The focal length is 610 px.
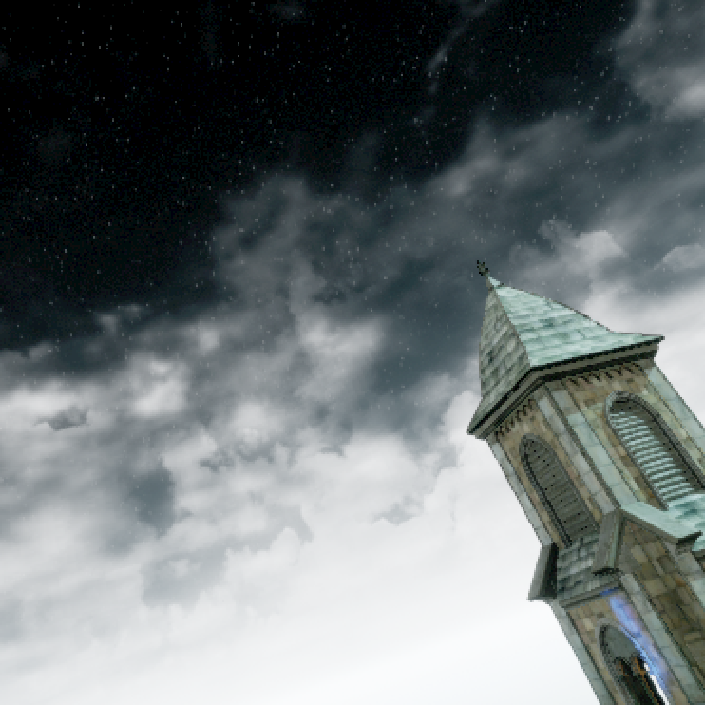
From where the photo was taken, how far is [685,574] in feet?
65.7

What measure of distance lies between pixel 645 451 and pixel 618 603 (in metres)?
4.87

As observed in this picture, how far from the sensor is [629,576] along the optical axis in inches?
818

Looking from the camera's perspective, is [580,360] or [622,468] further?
[580,360]

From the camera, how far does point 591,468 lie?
2212 cm

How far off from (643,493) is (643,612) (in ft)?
11.4

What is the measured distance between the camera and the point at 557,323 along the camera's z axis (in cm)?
2581

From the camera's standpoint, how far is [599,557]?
21028mm

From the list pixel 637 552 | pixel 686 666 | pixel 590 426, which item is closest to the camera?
pixel 686 666

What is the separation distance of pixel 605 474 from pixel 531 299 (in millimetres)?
7965

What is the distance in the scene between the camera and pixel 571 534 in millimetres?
24131

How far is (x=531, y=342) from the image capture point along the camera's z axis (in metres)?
24.7

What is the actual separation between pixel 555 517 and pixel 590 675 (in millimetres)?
4855

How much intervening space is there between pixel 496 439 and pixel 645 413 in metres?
5.37

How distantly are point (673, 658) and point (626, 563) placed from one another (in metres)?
2.47

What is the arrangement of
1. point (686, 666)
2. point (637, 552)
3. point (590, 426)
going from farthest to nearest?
point (590, 426)
point (637, 552)
point (686, 666)

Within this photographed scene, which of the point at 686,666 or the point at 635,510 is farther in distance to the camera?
the point at 635,510

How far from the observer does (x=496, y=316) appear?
88.0ft

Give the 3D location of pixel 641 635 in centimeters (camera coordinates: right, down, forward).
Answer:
(814, 801, 2104)

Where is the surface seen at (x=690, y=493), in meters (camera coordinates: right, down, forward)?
(10.50, 4.18, 22.53)

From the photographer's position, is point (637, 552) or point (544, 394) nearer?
point (637, 552)

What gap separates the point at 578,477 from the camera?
22917 mm

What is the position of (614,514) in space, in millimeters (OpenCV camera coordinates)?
(7818, 4720, 21494)
